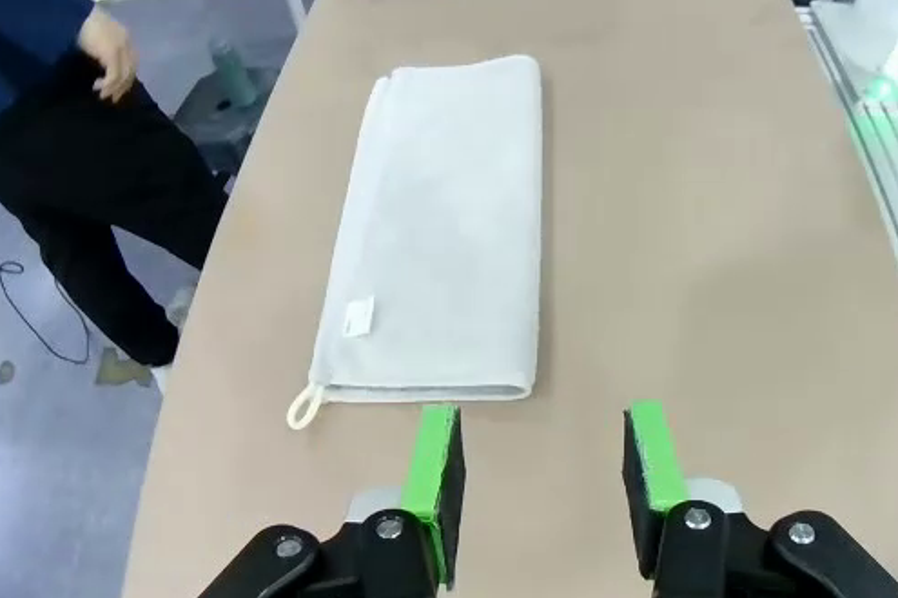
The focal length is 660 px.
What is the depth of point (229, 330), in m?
0.491
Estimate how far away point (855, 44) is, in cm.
85.0
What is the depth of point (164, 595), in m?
0.366
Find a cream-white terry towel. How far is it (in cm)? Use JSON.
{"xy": [430, 299], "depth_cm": 49.9}
